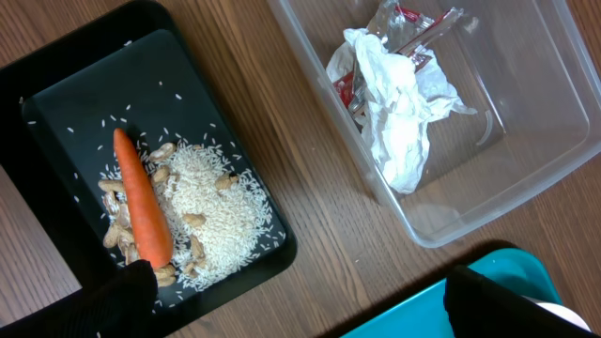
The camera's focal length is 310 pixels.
[request] A card covers exactly one half of the image, left or right. Which half must it be if the carrot is hidden?
[A] right
[B] left
[reply] [B] left
[request] If you pull the carrot toward the centre of the photo, on which side of it are you, right or left?
[A] right
[B] left
[reply] [A] right
